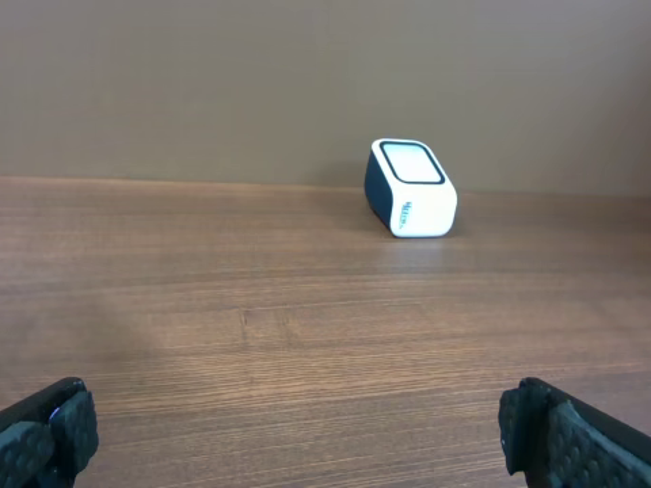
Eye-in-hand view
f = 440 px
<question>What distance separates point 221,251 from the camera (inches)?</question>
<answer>18.2 in.</answer>
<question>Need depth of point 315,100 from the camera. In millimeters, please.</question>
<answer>593 mm.</answer>
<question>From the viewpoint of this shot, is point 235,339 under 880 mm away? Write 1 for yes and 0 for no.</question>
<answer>1</answer>
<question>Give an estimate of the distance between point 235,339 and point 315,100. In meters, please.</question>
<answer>0.366 m.</answer>
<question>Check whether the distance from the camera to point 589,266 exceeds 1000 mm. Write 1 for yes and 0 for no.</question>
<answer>0</answer>
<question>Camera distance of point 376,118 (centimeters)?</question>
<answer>62.9 cm.</answer>
